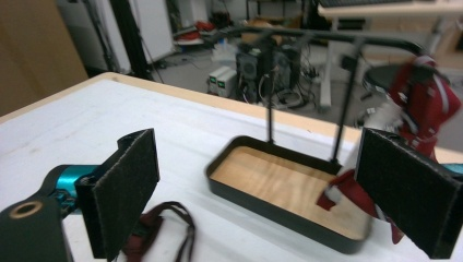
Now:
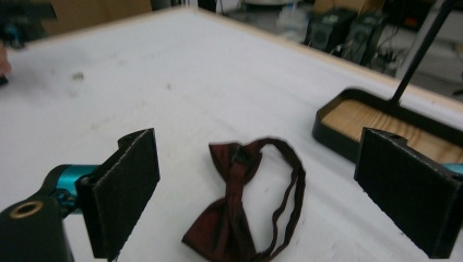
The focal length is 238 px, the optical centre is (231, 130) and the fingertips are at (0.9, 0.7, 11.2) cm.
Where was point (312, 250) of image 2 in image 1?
out of view
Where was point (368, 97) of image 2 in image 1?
[253, 142]
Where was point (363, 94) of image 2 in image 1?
[248, 140]
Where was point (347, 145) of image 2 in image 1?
[234, 193]
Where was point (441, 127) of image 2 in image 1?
[306, 157]
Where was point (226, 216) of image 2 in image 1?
out of view
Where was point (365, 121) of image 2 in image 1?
[250, 165]
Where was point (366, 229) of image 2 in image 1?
out of view
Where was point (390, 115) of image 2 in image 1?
[270, 154]
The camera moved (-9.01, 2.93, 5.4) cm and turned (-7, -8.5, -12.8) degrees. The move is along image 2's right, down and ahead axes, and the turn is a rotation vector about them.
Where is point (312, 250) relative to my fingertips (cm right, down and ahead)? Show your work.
In image 1: out of view, so can't triangulate
Depth ≈ 18.7 cm
Right of the camera ≈ 6.5 cm
Down from the camera ≈ 9.5 cm
Offset = (right, down, depth) − fingertips = (6.5, 9.5, 18.7) − (0.9, 0.7, 11.2) = (5.6, 8.8, 7.5) cm
Between the fingers? no
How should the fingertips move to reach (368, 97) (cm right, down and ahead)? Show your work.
In image 1: (253, 142)
Lens distortion: small
Corrected for the turn = (253, 142) rotated by (7, 8.5, 12.8) degrees = (289, 122)
Shift in x = 289 − 368 = -79 px
Pixels from centre = 289 − 231 = 58 px
Depth = (focal length × move right − pixels from centre × move ahead) / shift = (238 × (-9.01) − 58 × 5.4) / (-79) = (-2144.38 − 313.2) / (-79) = -2457.58 / (-79) = 31.1 cm
Right of the camera ≈ 18.1 cm
Down from the camera ≈ -4.3 cm
Offset = (right, down, depth) − fingertips = (18.1, -4.3, 31.1) − (0.9, 0.7, 11.2) = (17.2, -5.0, 19.9) cm
Between the fingers? no
